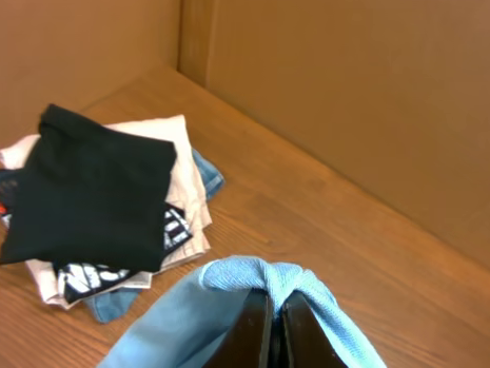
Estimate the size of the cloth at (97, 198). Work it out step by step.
Real size ~ 19.0 cm
Opposite edges: (80, 261), (116, 132)
Apparent size = sqrt((116 - 80)**2 + (261 - 132)**2) = 134 px
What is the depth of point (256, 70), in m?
0.739
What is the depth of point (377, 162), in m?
0.728
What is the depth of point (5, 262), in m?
0.378
